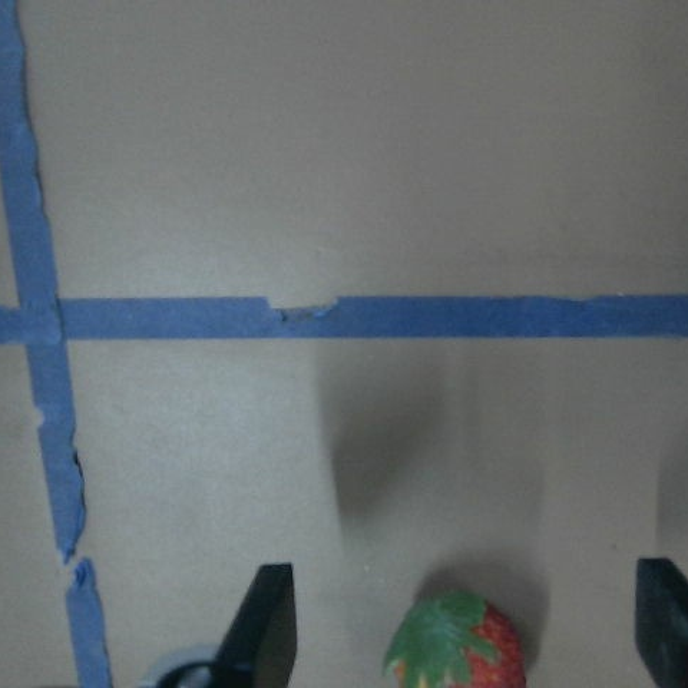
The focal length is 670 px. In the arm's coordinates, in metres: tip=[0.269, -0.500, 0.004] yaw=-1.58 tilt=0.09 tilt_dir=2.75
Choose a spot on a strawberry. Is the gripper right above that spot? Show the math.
Strawberry: pixel (456, 641)
Where the gripper would land: (461, 563)
Offset right in the picture: about -0.002 m
Offset up in the picture: about -0.008 m
Picture right, in the arm's axes = (cos(yaw), sin(yaw)) = (cos(-1.58), sin(-1.58)) = (-0.009, -1.000)
Picture up, in the arm's axes = (-sin(yaw), cos(yaw)) = (1.000, -0.009)
Move = offset right * picture right + offset up * picture up = -0.002 * (-0.009, -1.000) + (-0.008) * (1.000, -0.009) = (-0.008, 0.002) m
Goal = tip + move = (0.269, -0.500) + (-0.008, 0.002) = (0.261, -0.498) m
Length of the move = sqrt((-0.008)^2 + 0.002^2) = 0.008 m
Lined up (within 0.02 m)? 0.008 < 0.02, so yes
